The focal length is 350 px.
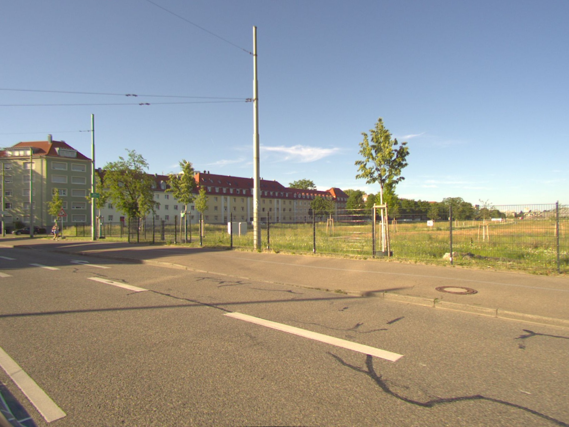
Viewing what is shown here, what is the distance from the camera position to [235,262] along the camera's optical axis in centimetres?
1297

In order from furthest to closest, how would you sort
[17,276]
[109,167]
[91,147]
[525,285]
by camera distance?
[109,167]
[91,147]
[17,276]
[525,285]

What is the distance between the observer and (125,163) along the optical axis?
71222 mm

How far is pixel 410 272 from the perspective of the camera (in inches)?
390

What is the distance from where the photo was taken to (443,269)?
10.2 m

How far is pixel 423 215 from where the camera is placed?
11.1 m

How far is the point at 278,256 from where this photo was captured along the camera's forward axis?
1450 centimetres

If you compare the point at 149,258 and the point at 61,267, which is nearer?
the point at 61,267

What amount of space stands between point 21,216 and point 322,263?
291 feet

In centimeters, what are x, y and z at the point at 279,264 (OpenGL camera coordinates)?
(-17, -172, -1230)

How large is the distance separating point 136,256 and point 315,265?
28.6ft

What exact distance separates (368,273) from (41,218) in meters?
87.5

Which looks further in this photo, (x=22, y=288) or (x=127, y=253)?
(x=127, y=253)

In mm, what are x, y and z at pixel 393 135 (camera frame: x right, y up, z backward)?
(4370, 3061, -14352)

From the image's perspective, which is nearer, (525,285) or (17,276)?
(525,285)

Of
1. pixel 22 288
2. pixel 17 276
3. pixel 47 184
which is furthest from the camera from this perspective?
pixel 47 184

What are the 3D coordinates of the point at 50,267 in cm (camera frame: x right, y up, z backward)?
(-855, -193, -1277)

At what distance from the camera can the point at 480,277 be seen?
8782 millimetres

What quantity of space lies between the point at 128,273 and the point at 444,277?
9249 mm

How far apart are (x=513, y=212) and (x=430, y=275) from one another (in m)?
2.89

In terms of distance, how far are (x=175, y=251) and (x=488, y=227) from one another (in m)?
27.4

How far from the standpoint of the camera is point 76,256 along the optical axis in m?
18.5

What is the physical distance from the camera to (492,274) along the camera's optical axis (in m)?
9.22
